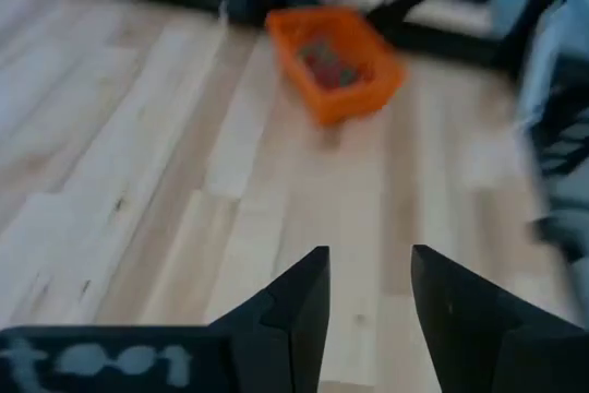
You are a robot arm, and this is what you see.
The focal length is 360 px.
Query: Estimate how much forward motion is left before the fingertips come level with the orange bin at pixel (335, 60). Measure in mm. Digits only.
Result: 370
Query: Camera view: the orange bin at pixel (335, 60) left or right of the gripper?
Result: left
